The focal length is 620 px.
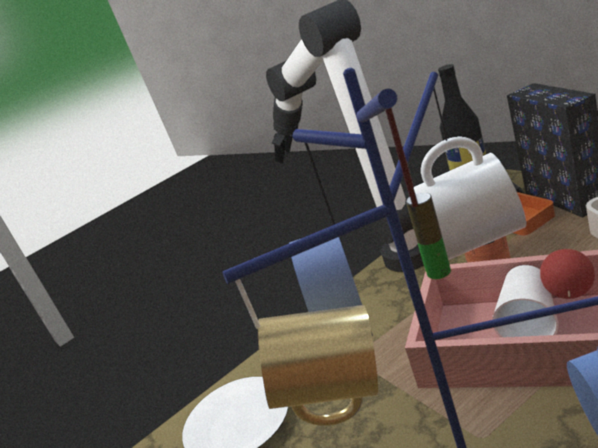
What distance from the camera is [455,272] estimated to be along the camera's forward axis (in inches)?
39.18

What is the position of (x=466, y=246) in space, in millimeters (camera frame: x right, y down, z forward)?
(166, 23, 620)

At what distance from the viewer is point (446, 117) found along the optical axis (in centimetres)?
120.8

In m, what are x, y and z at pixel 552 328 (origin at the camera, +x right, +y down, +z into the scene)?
(0.354, 0.147, 0.872)

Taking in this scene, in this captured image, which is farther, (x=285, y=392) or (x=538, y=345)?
(x=538, y=345)

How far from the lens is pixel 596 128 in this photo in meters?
1.079

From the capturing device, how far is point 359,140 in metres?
0.489

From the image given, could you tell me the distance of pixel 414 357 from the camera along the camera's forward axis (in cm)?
86.5

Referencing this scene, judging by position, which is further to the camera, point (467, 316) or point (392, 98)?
point (467, 316)

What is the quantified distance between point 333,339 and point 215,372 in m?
2.337

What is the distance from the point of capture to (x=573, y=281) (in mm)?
841

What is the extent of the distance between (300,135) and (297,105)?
2.641 ft

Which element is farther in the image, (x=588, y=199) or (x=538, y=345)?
(x=588, y=199)

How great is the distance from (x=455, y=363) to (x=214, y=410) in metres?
0.386

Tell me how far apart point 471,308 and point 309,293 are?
522 millimetres

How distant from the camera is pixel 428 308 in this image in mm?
952

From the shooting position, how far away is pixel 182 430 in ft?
3.220
